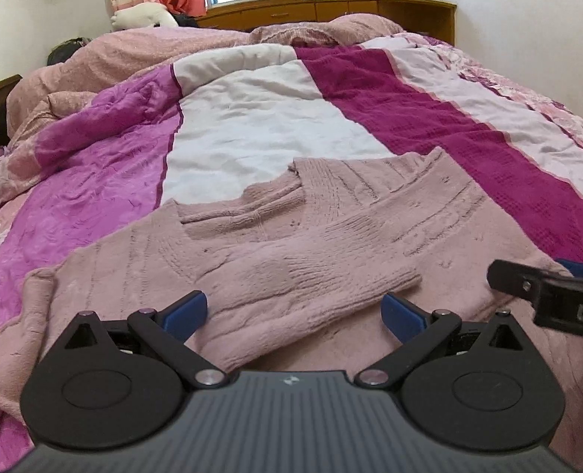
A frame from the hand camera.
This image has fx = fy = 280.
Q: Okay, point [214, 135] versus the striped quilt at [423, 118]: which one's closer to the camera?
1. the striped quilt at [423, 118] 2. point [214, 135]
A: 1.
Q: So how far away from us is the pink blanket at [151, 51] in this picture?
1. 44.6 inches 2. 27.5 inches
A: 2.
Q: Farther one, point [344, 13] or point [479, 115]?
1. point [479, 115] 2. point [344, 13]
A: 2.
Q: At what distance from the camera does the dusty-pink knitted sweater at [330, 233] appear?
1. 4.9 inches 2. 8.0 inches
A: 2.
